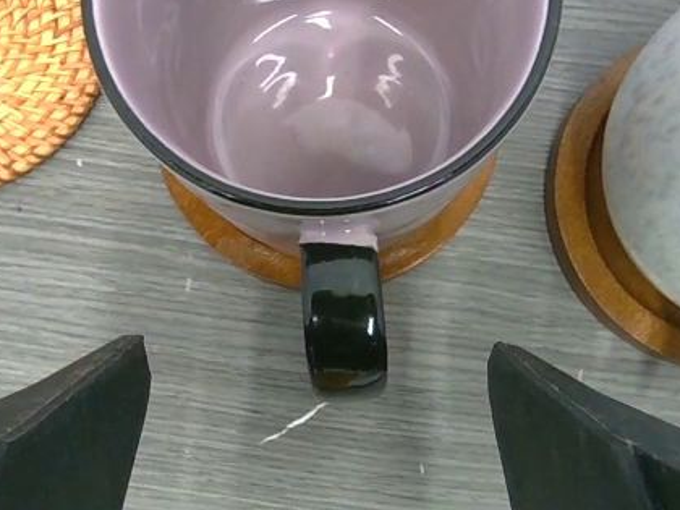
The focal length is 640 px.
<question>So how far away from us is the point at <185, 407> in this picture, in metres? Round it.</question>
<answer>0.20 metres.</answer>
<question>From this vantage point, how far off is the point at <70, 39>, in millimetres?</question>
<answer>211 millimetres.</answer>
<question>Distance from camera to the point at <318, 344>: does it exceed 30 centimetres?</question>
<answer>No.</answer>
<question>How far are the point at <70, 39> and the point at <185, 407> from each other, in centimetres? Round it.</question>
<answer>13 centimetres.</answer>
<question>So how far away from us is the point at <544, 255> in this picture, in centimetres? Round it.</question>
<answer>20 centimetres.</answer>
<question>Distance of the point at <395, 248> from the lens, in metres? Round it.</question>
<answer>0.19 metres.</answer>
